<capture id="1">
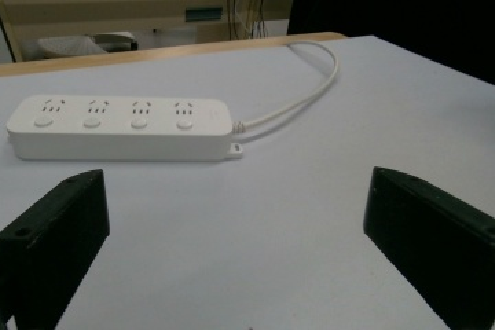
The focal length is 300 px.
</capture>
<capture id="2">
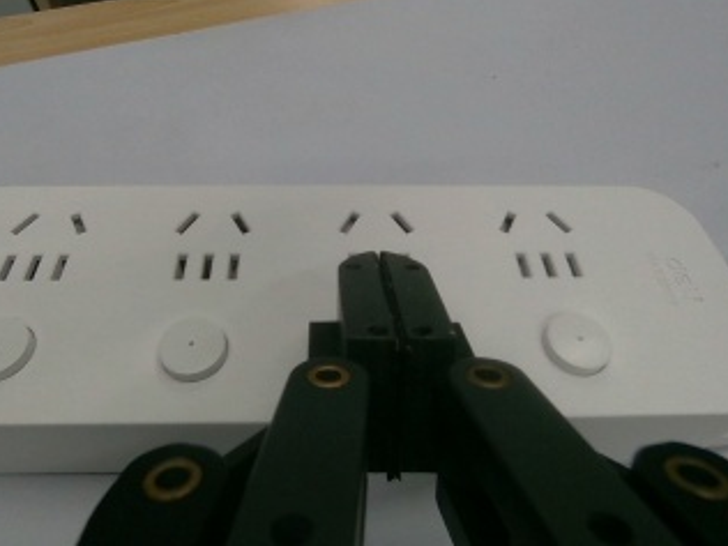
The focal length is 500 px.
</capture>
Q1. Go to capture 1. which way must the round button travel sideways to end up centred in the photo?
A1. Right.

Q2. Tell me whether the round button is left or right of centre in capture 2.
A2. Right.

